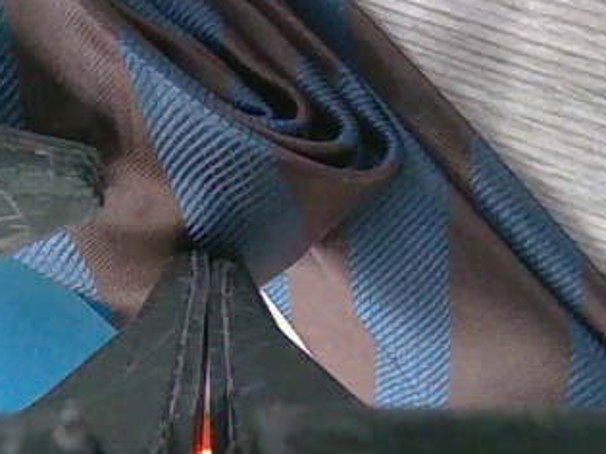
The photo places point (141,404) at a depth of 0.081m.
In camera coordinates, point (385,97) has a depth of 0.151m.
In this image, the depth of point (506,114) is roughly 0.146m.
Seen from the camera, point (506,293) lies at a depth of 0.152m.
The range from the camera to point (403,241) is 0.154m.
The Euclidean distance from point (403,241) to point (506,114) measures 0.029m.
